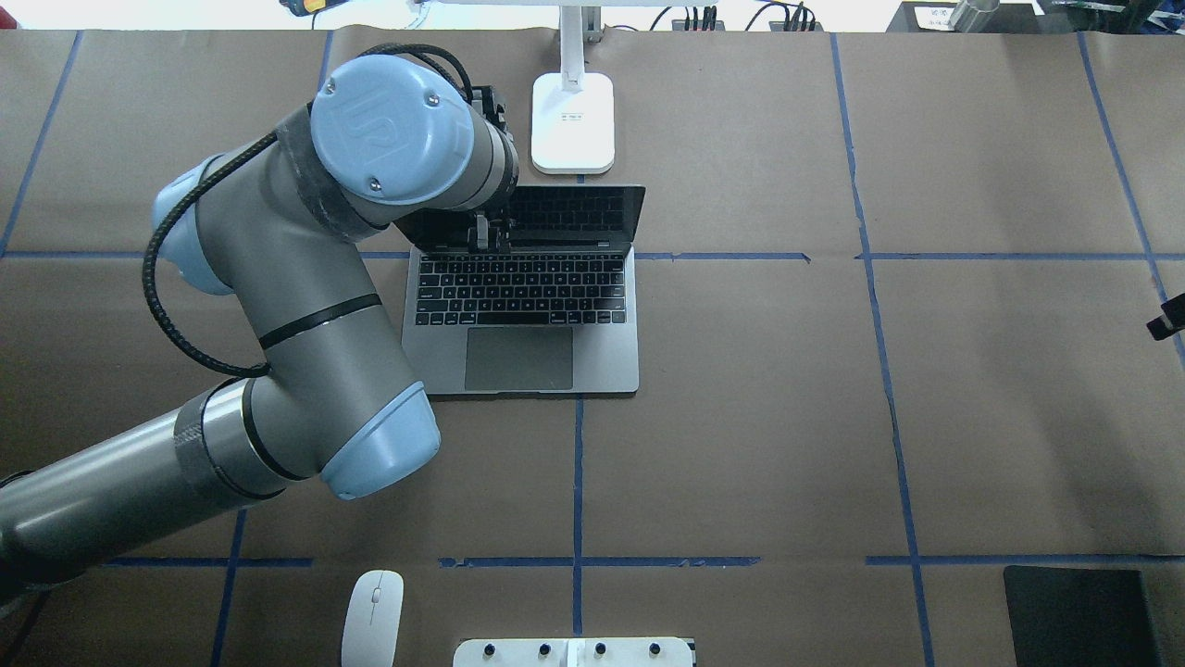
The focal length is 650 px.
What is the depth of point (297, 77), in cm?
99.9
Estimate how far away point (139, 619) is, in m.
0.729
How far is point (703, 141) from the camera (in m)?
0.970
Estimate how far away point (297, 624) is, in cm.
73.1
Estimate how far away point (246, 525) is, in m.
0.765
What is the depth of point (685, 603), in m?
0.741
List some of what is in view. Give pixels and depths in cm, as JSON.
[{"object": "silver metal cylinder", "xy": [968, 16], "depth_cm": 107.6}]
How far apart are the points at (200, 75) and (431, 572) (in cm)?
83.2
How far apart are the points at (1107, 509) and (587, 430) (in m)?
0.642
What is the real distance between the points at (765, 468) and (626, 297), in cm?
28.0
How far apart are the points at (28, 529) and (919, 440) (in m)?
0.866
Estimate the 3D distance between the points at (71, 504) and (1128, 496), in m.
1.052
